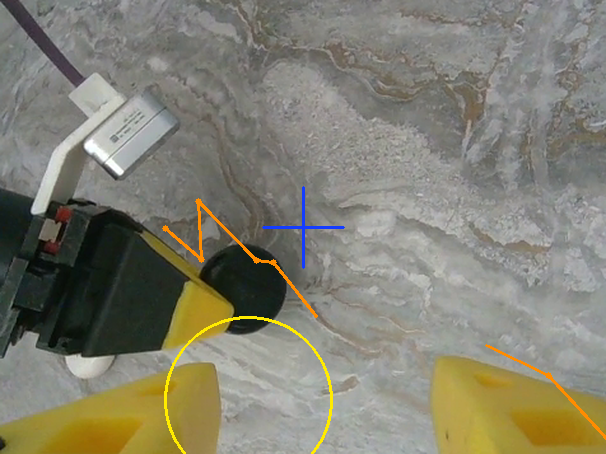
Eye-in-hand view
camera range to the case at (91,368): 384 millimeters.
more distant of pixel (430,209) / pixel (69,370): Pixel (69,370).
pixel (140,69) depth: 457 millimeters.
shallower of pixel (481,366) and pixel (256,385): Pixel (481,366).
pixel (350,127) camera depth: 307 millimeters.
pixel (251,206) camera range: 343 millimeters.
